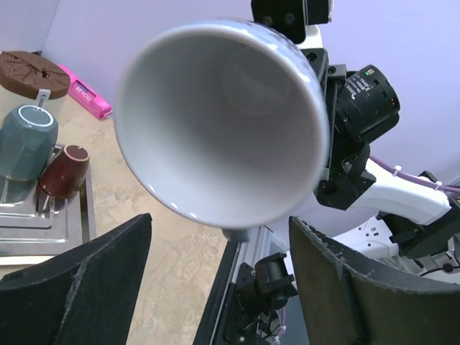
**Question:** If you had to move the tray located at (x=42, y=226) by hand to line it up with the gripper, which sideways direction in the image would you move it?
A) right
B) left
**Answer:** A)

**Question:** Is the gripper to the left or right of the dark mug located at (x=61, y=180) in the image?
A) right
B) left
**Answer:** A)

